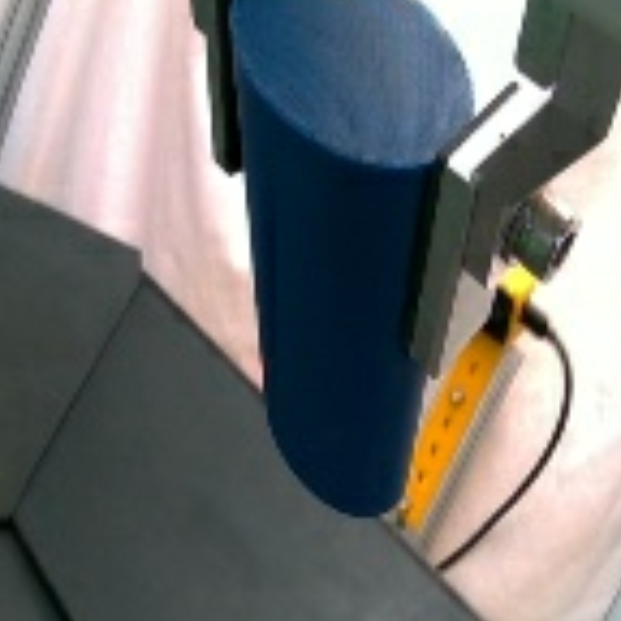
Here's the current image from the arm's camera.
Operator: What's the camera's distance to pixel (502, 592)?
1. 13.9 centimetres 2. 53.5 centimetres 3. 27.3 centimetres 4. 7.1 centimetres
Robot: 2.
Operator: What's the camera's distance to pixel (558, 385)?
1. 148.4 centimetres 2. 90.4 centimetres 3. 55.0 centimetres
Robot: 3.
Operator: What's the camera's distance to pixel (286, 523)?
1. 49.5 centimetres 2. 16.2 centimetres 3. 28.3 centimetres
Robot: 1.
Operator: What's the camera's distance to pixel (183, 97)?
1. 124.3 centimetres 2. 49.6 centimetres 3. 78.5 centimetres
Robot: 3.
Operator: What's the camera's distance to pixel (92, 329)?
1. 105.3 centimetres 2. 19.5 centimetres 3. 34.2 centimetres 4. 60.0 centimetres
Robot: 4.
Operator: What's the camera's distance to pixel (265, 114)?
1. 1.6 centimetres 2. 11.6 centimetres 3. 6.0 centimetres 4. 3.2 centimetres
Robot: 2.
